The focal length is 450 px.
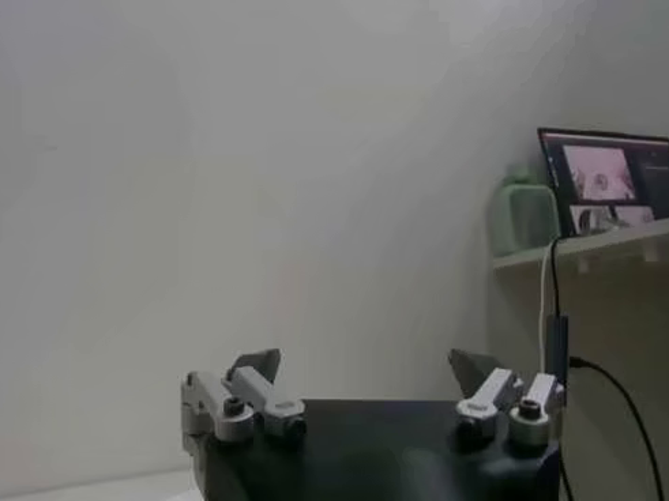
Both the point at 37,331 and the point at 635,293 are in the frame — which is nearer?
the point at 37,331

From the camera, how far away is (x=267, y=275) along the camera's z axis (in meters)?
0.72

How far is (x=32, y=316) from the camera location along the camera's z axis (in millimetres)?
623

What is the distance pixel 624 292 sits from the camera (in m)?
0.92

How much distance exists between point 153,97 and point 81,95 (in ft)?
0.33

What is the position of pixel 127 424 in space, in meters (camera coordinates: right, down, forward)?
(-0.295, 0.247, 0.638)

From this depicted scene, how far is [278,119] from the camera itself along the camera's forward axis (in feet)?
2.51

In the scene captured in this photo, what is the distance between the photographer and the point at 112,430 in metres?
0.63

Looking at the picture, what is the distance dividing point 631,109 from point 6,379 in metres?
1.31

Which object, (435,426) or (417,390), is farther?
(417,390)

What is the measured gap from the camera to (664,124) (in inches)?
41.07

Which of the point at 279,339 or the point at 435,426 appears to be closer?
the point at 435,426

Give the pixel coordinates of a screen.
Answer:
(613, 170)

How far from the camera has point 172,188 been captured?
2.296 feet

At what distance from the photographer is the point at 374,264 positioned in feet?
2.56

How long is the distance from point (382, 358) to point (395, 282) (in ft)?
0.44

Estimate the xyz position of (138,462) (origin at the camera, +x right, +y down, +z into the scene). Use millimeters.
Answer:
(-277, 299, 632)

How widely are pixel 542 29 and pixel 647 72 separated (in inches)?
12.28
